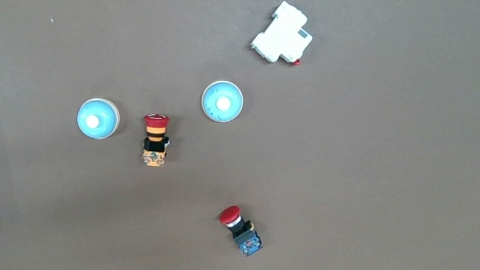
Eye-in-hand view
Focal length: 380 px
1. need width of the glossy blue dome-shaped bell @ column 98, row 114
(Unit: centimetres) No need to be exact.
6 centimeters.
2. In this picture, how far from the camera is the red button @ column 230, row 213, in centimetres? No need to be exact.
61 centimeters.
